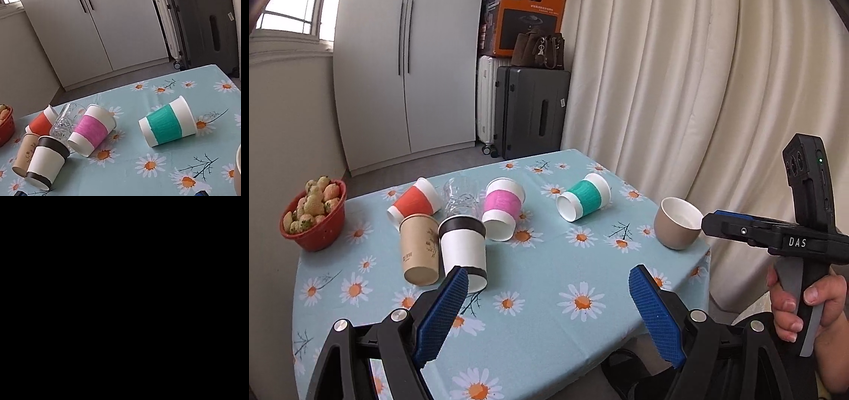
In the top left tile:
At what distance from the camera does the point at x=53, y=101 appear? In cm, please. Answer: ~167cm.
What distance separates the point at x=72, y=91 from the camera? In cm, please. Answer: ~185cm.
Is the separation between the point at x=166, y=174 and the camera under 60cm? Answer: Yes.
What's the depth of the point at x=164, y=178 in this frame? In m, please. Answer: ~0.29m.
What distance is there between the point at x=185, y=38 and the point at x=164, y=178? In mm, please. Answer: ~1060mm.
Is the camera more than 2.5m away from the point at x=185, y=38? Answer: No.
